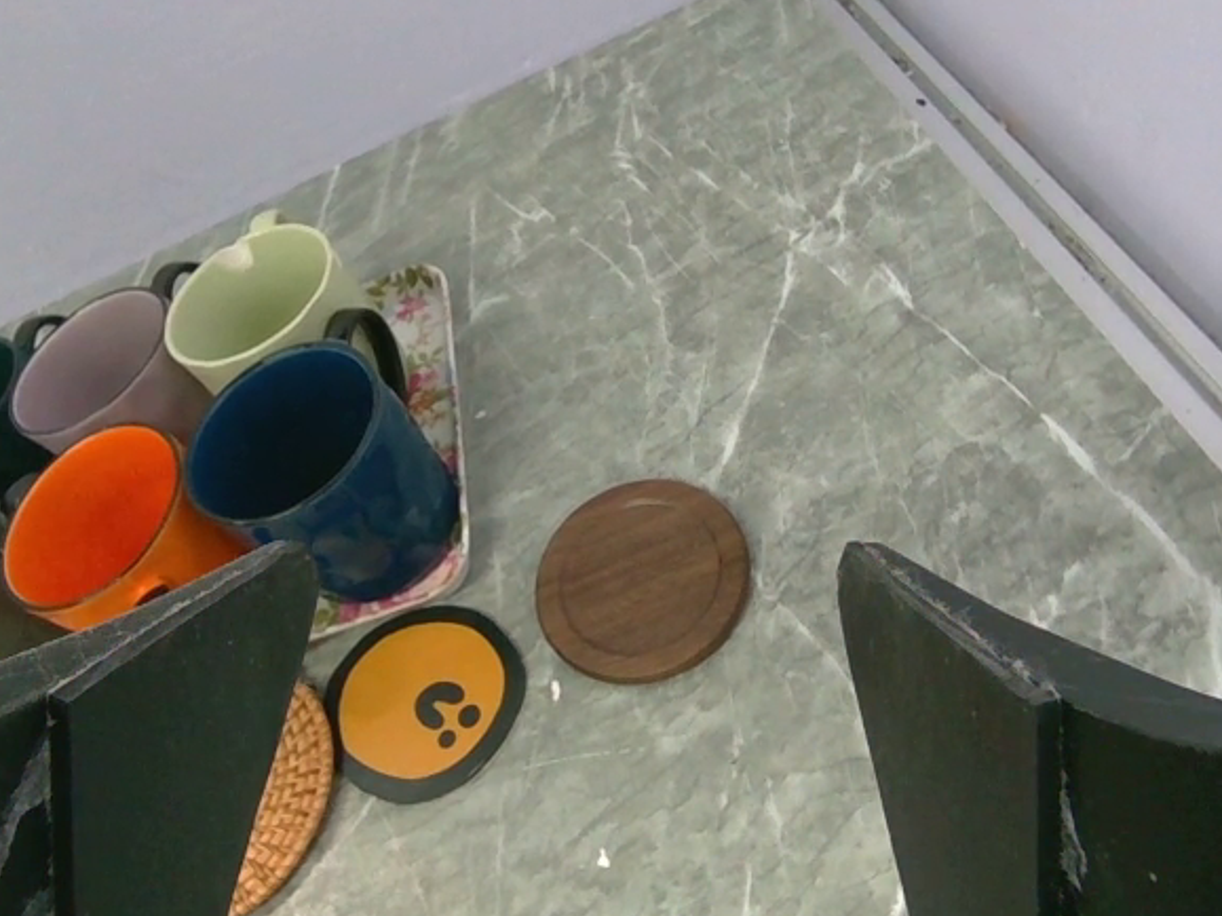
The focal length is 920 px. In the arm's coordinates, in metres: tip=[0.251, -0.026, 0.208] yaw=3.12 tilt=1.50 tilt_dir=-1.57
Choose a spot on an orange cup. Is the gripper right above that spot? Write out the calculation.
Orange cup: at (110, 543)
Spot straight below the gripper: (788, 840)
Error right in the picture ≈ -0.278 m
Error up in the picture ≈ 0.131 m
Picture right, in the arm's axes = (cos(yaw), sin(yaw)) = (cos(3.12), sin(3.12)) = (-1.000, 0.022)
Picture up, in the arm's axes = (-sin(yaw), cos(yaw)) = (-0.022, -1.000)
Move = error right × picture right + error up × picture up = -0.278 × (-1.000, 0.022) + 0.131 × (-0.022, -1.000) = (0.275, -0.137) m
New position = tip + move = (0.251, -0.026) + (0.275, -0.137) = (0.526, -0.163) m
Length of the move = √(0.275² + (-0.137)²) = 0.307 m
Lined up (within 0.02 m)? 0.307 ≥ 0.02, so no
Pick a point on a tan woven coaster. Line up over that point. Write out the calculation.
Tan woven coaster: at (298, 792)
Spot straight below the gripper: (788, 840)
Error right in the picture ≈ -0.192 m
Error up in the picture ≈ 0.029 m
Picture right, in the arm's axes = (cos(yaw), sin(yaw)) = (cos(3.12), sin(3.12)) = (-1.000, 0.022)
Picture up, in the arm's axes = (-sin(yaw), cos(yaw)) = (-0.022, -1.000)
Move = error right × picture right + error up × picture up = -0.192 × (-1.000, 0.022) + 0.029 × (-0.022, -1.000) = (0.191, -0.033) m
New position = tip + move = (0.251, -0.026) + (0.191, -0.033) = (0.442, -0.059) m
Length of the move = √(0.191² + (-0.033)²) = 0.194 m
Lined up already (within 0.02 m)? 0.194 ≥ 0.02, so no
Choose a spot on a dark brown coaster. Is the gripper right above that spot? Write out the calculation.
Dark brown coaster: at (646, 556)
Spot straight below the gripper: (788, 840)
Error right in the picture ≈ -0.045 m
Error up in the picture ≈ 0.113 m
Picture right, in the arm's axes = (cos(yaw), sin(yaw)) = (cos(3.12), sin(3.12)) = (-1.000, 0.022)
Picture up, in the arm's axes = (-sin(yaw), cos(yaw)) = (-0.022, -1.000)
Move = error right × picture right + error up × picture up = -0.045 × (-1.000, 0.022) + 0.113 × (-0.022, -1.000) = (0.043, -0.114) m
New position = tip + move = (0.251, -0.026) + (0.043, -0.114) = (0.294, -0.140) m
Length of the move = √(0.043² + (-0.114)²) = 0.122 m
Lined up (within 0.02 m)? 0.122 ≥ 0.02, so no
